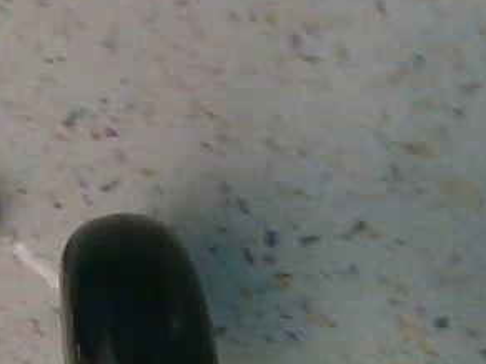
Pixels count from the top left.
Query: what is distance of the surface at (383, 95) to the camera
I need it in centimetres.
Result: about 11.7 centimetres
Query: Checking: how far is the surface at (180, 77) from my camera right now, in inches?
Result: about 5.0 inches
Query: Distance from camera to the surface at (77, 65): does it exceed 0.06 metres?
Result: yes
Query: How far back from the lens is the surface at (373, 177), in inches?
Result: about 4.7 inches
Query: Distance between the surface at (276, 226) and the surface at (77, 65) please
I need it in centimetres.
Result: about 5.2 centimetres
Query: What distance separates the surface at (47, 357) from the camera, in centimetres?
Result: about 14.4 centimetres
